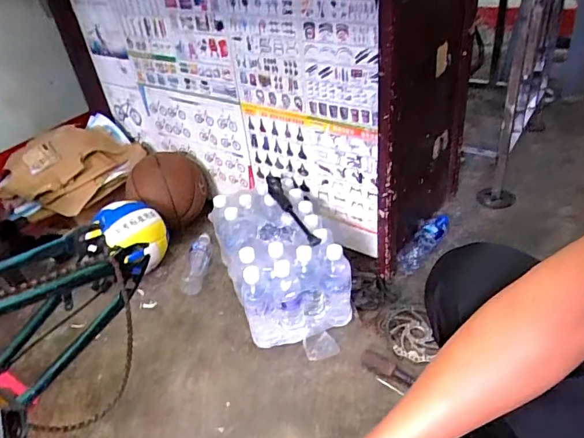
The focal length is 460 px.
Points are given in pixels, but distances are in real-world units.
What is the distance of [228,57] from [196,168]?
422 mm

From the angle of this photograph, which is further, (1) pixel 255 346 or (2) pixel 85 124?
(2) pixel 85 124

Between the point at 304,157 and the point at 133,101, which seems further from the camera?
the point at 133,101

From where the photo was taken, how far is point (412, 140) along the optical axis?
3.548 ft

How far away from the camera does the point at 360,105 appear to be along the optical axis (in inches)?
38.68

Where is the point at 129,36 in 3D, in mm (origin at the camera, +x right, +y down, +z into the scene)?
(-452, -508, 1285)

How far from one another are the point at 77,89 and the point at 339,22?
996mm

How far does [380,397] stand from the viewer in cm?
91.8

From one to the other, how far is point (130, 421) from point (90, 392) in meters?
0.148

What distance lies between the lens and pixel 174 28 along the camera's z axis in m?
1.168

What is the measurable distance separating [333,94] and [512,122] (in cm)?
68.4

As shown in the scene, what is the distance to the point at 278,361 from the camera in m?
1.022

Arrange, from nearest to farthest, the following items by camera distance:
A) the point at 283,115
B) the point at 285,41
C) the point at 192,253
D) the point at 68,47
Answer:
the point at 285,41, the point at 283,115, the point at 192,253, the point at 68,47

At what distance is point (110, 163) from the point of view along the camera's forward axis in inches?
55.84

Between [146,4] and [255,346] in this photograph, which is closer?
[255,346]

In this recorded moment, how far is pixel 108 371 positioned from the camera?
3.481 ft

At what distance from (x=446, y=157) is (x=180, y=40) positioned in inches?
30.64

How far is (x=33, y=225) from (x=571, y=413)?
1.441 metres

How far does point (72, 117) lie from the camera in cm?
155.7

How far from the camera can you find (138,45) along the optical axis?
1.290 metres

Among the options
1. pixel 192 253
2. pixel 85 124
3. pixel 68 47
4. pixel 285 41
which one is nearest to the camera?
pixel 285 41

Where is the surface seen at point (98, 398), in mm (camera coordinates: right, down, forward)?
(-422, 393, 1010)

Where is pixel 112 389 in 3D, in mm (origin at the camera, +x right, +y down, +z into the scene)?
(-403, 385, 1039)
